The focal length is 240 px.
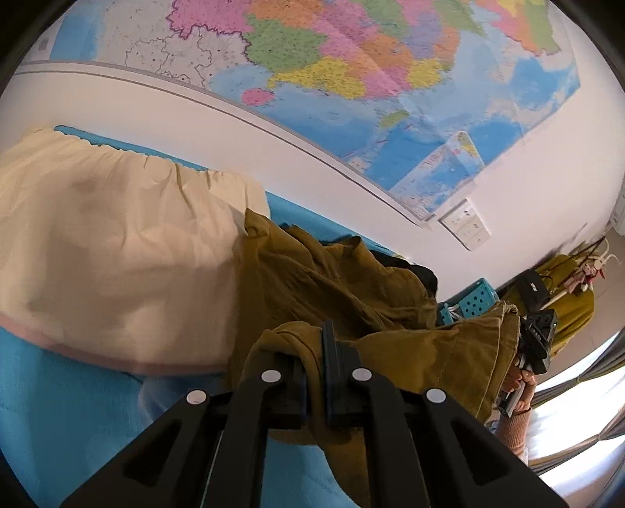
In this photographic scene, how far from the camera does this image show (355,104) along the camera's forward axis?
0.28 metres

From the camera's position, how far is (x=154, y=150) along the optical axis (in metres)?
0.28

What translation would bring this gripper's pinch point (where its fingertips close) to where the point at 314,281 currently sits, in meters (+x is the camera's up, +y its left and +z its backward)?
(0.021, -0.003, -0.148)

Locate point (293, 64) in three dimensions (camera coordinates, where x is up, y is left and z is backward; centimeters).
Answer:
(25.5, 2.3, -21.9)

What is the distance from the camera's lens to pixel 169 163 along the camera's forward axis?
0.854 feet

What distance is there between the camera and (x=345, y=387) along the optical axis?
78 millimetres

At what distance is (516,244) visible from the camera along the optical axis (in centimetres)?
65.9

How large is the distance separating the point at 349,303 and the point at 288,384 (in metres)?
0.22

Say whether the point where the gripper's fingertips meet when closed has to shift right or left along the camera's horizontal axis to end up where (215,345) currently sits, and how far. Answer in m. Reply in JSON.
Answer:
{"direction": "left", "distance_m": 0.088}

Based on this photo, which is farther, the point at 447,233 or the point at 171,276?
the point at 447,233

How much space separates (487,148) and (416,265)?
389 mm

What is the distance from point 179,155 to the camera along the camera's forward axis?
0.30 metres

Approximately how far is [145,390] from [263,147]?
34.4cm

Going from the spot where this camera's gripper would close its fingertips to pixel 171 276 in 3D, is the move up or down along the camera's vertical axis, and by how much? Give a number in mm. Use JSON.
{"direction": "up", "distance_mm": 29}

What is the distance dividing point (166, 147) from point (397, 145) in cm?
36.2

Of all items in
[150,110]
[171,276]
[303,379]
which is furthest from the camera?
[150,110]

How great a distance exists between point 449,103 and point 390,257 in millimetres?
373

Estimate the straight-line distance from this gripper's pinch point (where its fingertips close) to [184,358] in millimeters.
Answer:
132

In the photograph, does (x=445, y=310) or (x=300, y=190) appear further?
(x=445, y=310)

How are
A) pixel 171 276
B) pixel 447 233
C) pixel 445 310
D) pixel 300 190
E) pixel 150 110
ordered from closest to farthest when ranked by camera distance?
pixel 171 276
pixel 150 110
pixel 300 190
pixel 447 233
pixel 445 310

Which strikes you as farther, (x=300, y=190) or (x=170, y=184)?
(x=300, y=190)

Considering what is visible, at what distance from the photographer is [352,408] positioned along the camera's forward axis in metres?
0.07

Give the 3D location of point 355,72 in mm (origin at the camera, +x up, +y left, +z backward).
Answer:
(255, -57, -233)

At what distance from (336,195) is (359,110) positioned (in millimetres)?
164

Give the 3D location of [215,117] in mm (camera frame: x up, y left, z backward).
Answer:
(209, 132, -265)

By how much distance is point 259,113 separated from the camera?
0.901 feet

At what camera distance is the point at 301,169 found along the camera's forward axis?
1.191 ft
